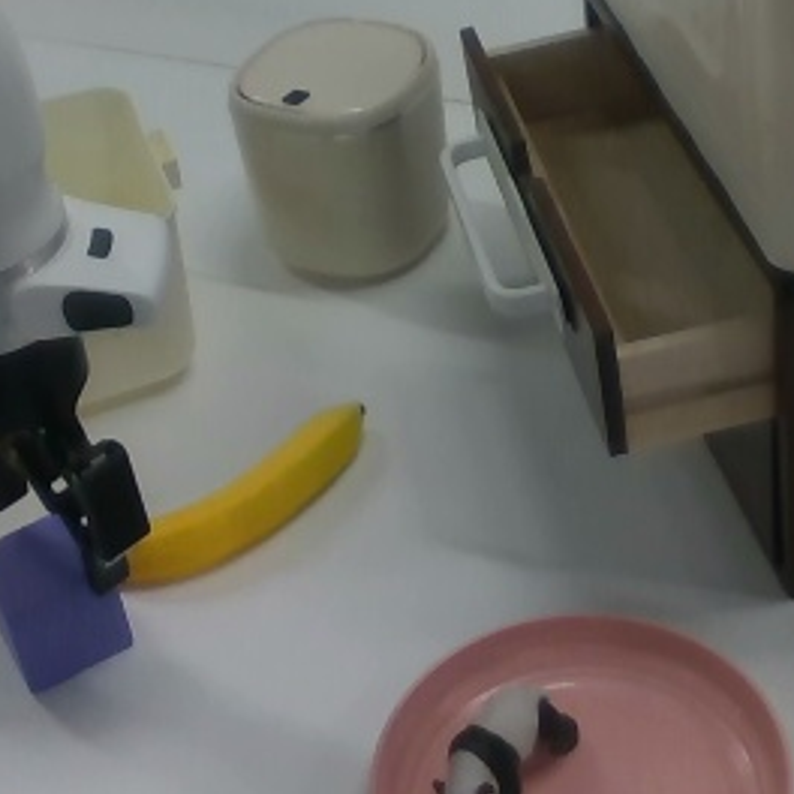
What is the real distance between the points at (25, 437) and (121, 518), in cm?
6.6
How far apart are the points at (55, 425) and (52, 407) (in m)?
0.011
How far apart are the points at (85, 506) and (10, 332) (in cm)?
10.4
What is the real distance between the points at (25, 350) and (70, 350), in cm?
2.7
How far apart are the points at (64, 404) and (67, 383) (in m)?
0.011
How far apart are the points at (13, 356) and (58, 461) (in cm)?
6.6
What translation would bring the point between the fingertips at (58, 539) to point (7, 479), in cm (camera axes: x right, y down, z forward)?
-3.1, -3.0, 1.6
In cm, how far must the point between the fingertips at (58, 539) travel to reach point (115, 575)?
5.6
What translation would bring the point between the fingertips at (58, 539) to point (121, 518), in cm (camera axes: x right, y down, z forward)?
4.3, -2.1, -5.6
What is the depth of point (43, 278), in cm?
83.2
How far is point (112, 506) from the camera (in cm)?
89.4
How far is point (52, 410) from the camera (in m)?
0.887
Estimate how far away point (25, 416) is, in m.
0.881
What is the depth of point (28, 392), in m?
0.873
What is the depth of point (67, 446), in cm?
89.8
